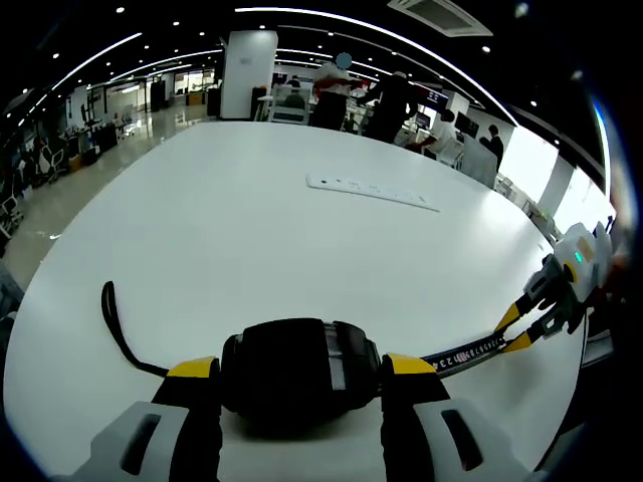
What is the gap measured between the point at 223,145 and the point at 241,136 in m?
0.105

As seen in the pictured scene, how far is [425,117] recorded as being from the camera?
2984 millimetres

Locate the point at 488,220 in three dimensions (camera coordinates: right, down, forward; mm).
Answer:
(545, -105, 478)

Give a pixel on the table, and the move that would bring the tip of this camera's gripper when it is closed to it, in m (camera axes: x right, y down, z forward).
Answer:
[301, 241], offset (-0.014, -0.074, 0.135)

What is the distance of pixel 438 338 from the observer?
183 mm

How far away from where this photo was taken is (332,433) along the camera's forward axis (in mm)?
113

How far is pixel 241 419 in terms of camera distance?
0.111m

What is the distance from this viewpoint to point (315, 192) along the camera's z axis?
343 millimetres

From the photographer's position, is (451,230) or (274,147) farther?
(274,147)

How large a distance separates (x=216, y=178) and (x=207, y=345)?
0.288 m

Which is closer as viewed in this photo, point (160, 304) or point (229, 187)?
point (160, 304)

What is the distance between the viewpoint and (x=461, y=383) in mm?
145

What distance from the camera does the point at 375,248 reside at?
26.6 cm

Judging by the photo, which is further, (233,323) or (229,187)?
(229,187)

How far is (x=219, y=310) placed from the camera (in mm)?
170

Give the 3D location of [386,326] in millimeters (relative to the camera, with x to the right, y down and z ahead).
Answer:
(72, 69, 187)

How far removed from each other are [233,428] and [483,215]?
0.750 metres

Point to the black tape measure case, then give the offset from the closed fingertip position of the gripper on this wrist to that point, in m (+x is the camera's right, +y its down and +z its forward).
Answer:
(299,368), offset (-0.008, -0.016, -0.044)

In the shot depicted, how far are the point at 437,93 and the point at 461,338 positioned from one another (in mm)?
4057
